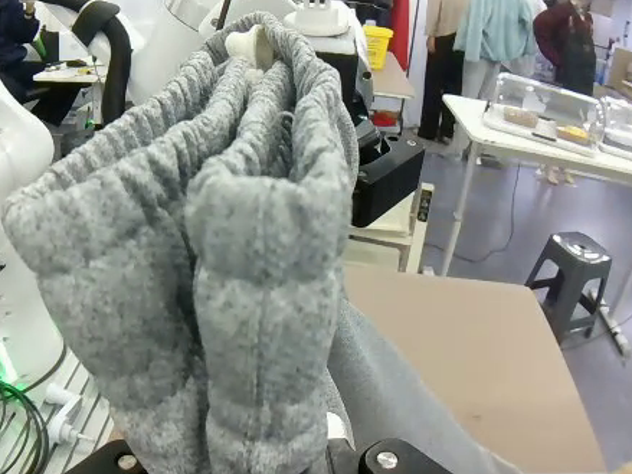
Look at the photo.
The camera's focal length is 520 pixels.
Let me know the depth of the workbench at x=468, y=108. The camera is 1999 millimeters from the workbench at x=468, y=108.
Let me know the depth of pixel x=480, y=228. The camera is 3036 millimeters from pixel x=480, y=228.
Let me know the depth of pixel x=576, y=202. The camera is 3606 millimeters from pixel x=576, y=202.
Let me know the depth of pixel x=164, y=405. The camera is 74 millimeters from pixel x=164, y=405.
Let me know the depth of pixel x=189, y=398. The camera is 75 millimeters from pixel x=189, y=398.
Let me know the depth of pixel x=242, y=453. The camera is 72 millimeters from pixel x=242, y=453.
